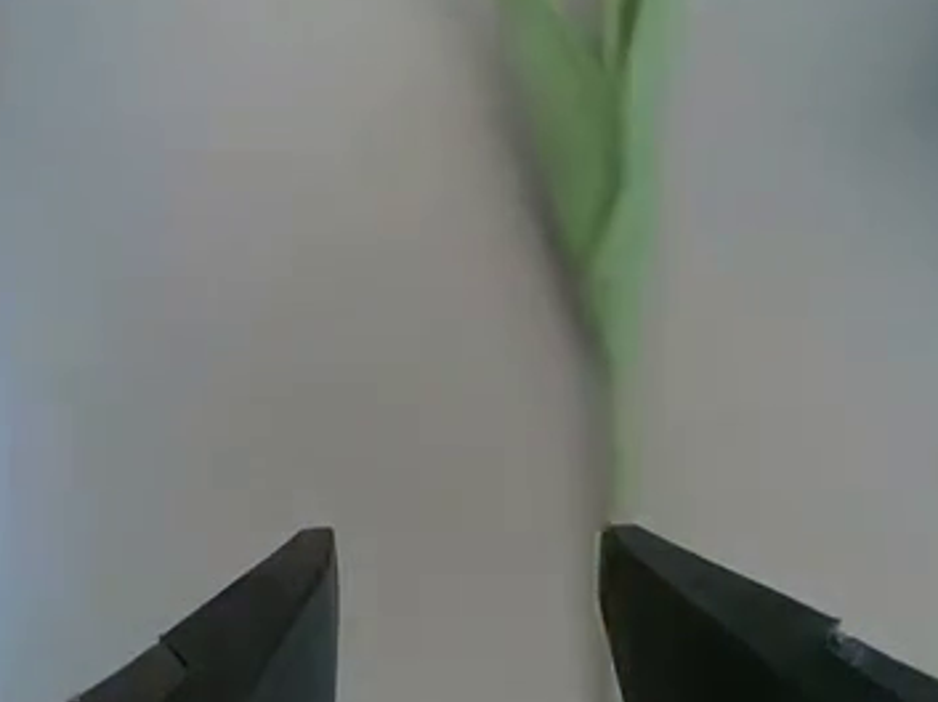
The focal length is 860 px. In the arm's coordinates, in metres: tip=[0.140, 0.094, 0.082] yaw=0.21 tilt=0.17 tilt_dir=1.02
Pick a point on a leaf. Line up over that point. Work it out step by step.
Leaf: at (564, 73)
Where the gripper would land: (383, 418)
Gap right in the image ≈ 0.039 m
Gap up in the image ≈ 0.074 m
Image right, in the arm's axes = (cos(yaw), sin(yaw)) = (cos(0.21), sin(0.21)) = (0.978, 0.208)
Image up, in the arm's axes = (-sin(yaw), cos(yaw)) = (-0.208, 0.978)
Move = gap right × image right + gap up × image up = 0.039 × (0.978, 0.208) + 0.074 × (-0.208, 0.978) = (0.023, 0.080) m
New position = tip + move = (0.140, 0.094) + (0.023, 0.080) = (0.163, 0.174) m
Length of the move = √(0.023² + 0.080²) = 0.083 m
Lined up before moving (within 0.02 m)? 0.083 ≥ 0.02, so no
